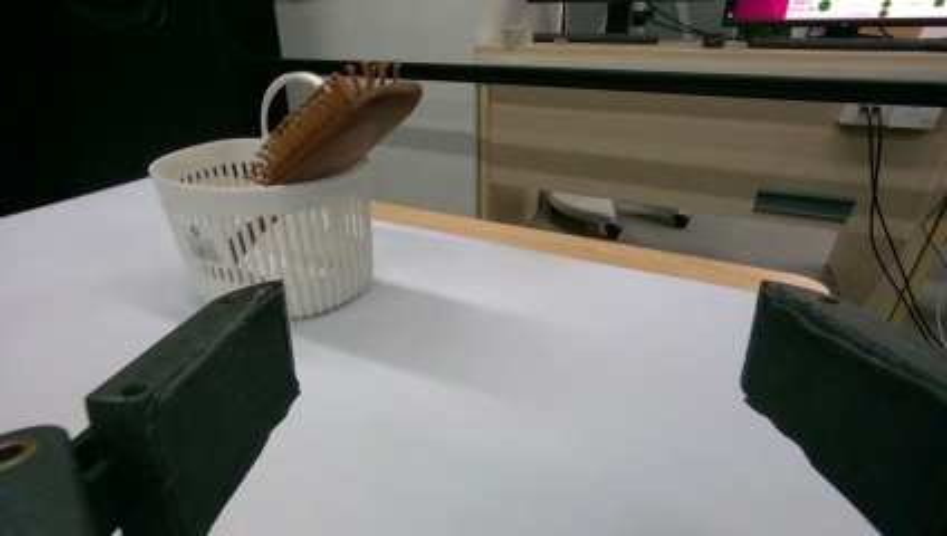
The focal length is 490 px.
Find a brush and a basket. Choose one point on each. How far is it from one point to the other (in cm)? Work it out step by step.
Brush: pixel (360, 106), depth ≈ 26.4 cm
Basket: pixel (262, 233), depth ≈ 30.8 cm
Difference in the image plane ≈ 9.8 cm
Depth difference = 30.8 − 26.4 = 4.4 cm
Distance = √(difference in the image plane² + depth difference²) = √(9.8² + 4.4²) = 10.7 cm
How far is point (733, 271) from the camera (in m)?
0.455
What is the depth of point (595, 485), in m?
0.220
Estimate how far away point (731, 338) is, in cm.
32.1
